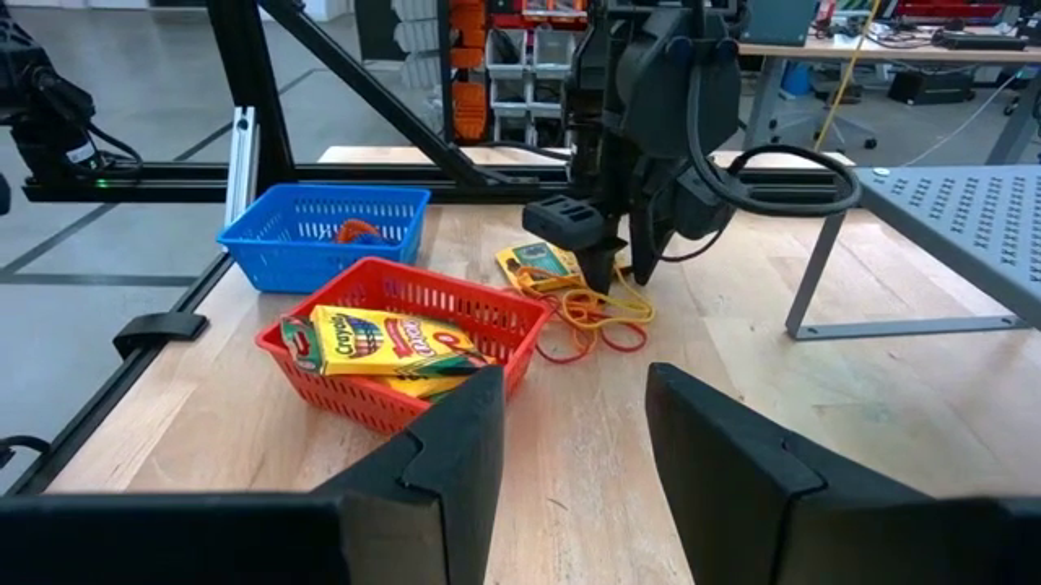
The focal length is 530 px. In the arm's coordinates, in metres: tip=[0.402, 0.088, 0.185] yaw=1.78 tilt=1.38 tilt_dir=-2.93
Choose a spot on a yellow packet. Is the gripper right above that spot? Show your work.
Yellow packet: pixel (396, 345)
Spot straight below the gripper: below the picture
Offset right in the picture ≈ -0.088 m
Offset up in the picture ≈ 0.168 m
Picture right, in the arm's axes = (cos(yaw), sin(yaw)) = (cos(1.78), sin(1.78)) = (-0.208, 0.978)
Picture up, in the arm's axes = (-sin(yaw), cos(yaw)) = (-0.978, -0.208)
Move = offset right × picture right + offset up × picture up = -0.088 × (-0.208, 0.978) + 0.168 × (-0.978, -0.208) = (-0.146, -0.121) m
New position = tip + move = (0.402, 0.088) + (-0.146, -0.121) = (0.256, -0.033) m
Length of the move = √((-0.146)² + (-0.121)²) = 0.190 m
Lined up (within 0.02 m)? 0.190 ≥ 0.02, so no
